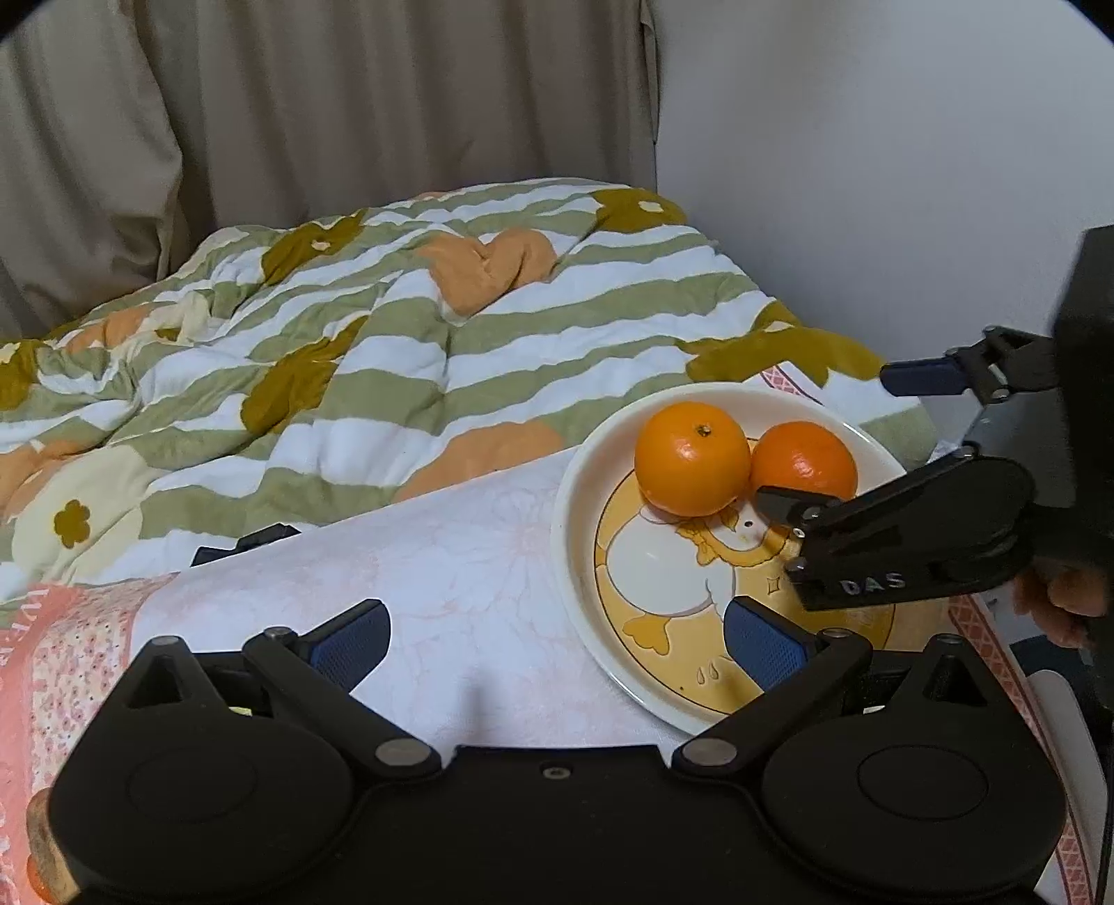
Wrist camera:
the small orange fruit at (690, 450) est. width:
2 inches
the plate depth estimate:
9 inches
measured depth of the small orange fruit at (690, 450):
9 inches
